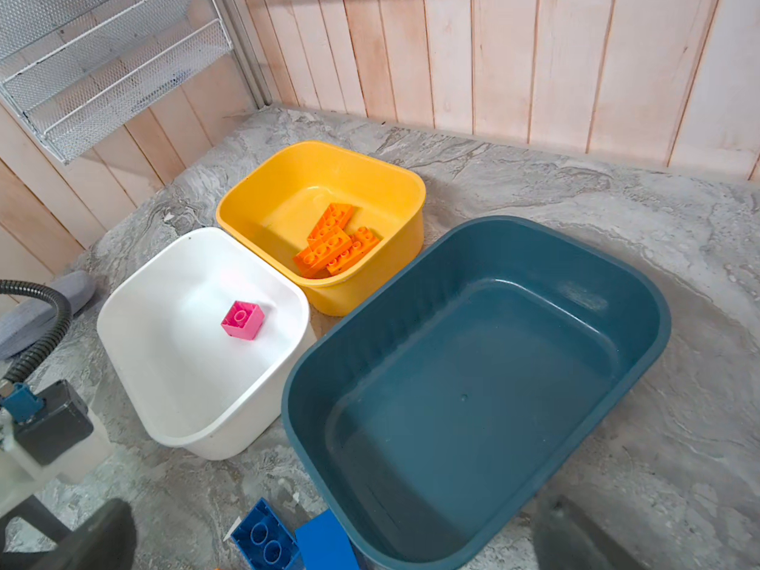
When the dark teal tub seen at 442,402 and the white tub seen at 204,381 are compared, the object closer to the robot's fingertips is the dark teal tub.
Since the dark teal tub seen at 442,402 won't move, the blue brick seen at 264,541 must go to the right in the image to meet it.
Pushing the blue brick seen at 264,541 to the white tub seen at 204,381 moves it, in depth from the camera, farther
